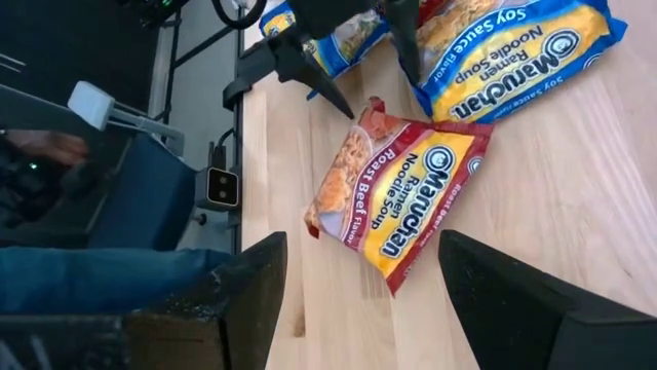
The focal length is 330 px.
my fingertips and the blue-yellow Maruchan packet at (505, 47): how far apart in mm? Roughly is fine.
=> The fingertips are 226 mm from the blue-yellow Maruchan packet at (505, 47).
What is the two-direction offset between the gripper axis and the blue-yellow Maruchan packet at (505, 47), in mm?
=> To line the gripper up with the blue-yellow Maruchan packet at (505, 47) in its own frame, it should move 124 mm to the right and 67 mm up.
